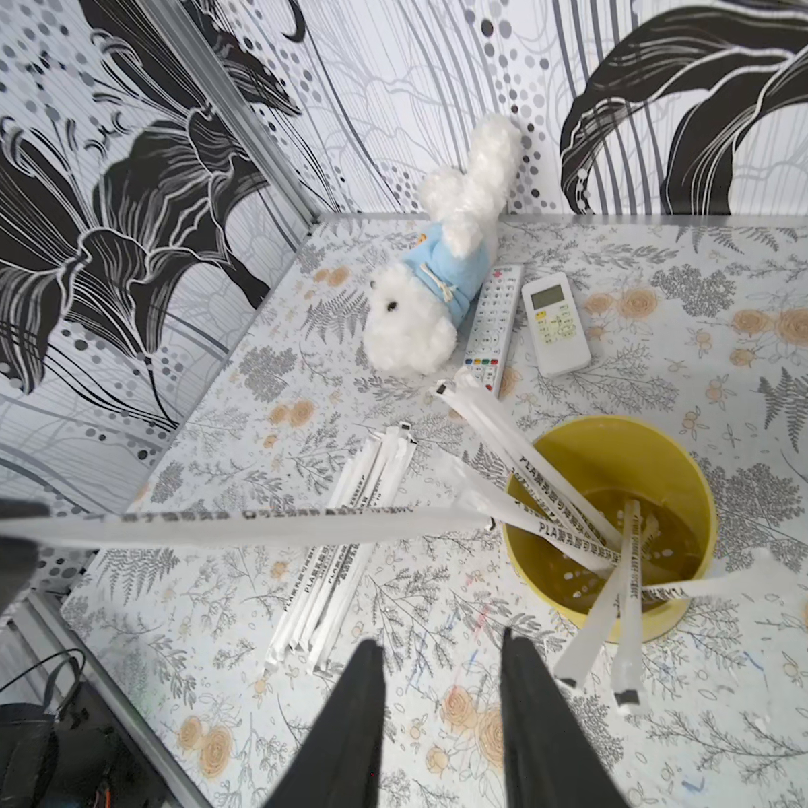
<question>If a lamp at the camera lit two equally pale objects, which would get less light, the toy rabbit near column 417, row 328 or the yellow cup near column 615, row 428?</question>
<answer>the toy rabbit</answer>
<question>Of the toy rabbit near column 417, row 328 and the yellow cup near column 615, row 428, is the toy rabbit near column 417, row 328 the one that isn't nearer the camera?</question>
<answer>yes</answer>
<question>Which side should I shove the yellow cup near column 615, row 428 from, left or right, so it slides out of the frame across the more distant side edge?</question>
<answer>right</answer>
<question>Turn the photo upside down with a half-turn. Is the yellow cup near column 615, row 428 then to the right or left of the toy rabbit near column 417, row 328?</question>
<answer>left</answer>
